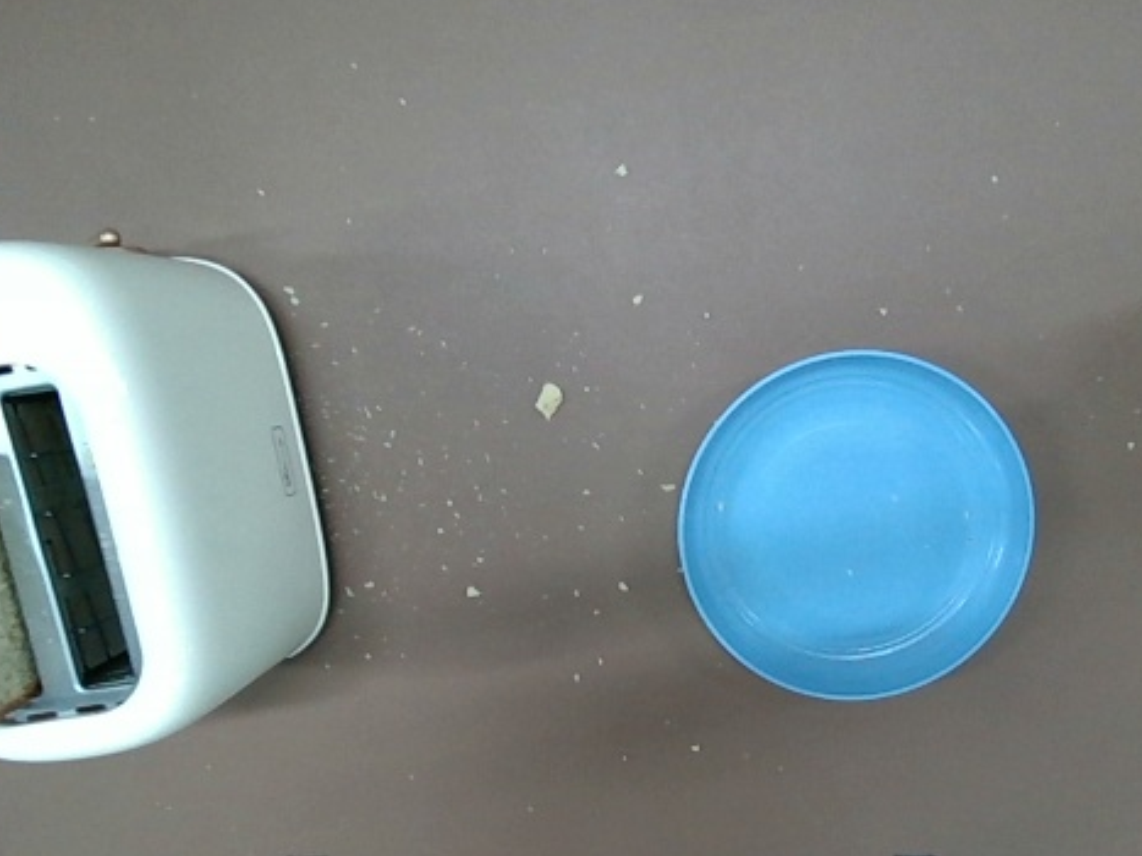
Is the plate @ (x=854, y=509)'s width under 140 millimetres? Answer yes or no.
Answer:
no
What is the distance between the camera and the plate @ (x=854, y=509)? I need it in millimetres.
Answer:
543
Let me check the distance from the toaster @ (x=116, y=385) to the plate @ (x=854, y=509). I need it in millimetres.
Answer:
370
